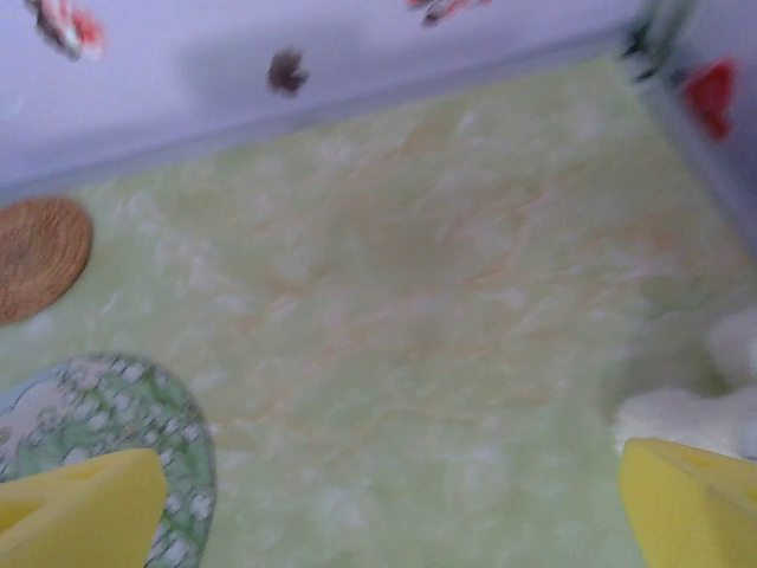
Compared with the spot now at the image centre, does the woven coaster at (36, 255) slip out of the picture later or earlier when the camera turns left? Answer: Later
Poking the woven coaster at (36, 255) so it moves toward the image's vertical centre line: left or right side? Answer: Left
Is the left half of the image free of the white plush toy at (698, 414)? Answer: Yes
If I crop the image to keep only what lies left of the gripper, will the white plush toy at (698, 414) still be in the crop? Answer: No
